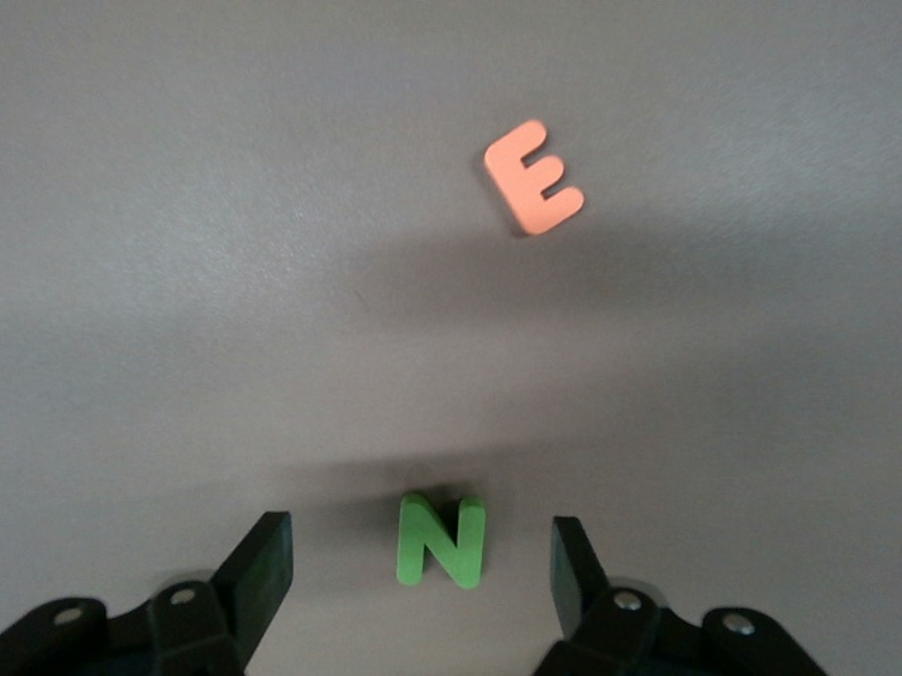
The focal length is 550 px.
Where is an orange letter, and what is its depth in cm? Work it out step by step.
Location: (522, 183)
Edge pixels: (507, 133), (559, 224)
Apparent size = √((559 − 507)² + (224 − 133)²) = 105 px
Real size ≈ 3.2 cm
Depth = focal length × real size / apparent size = 550 × 3.2 / 105 = 16.8 cm
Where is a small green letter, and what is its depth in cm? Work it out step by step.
Location: (420, 531)
Edge pixels: (399, 539), (482, 543)
Apparent size = √((482 − 399)² + (543 − 539)²) = 83 px
Real size ≈ 2.9 cm
Depth = focal length × real size / apparent size = 550 × 2.9 / 83 = 19.2 cm
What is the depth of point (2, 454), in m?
0.190
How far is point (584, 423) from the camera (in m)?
0.191
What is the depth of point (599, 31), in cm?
17.1
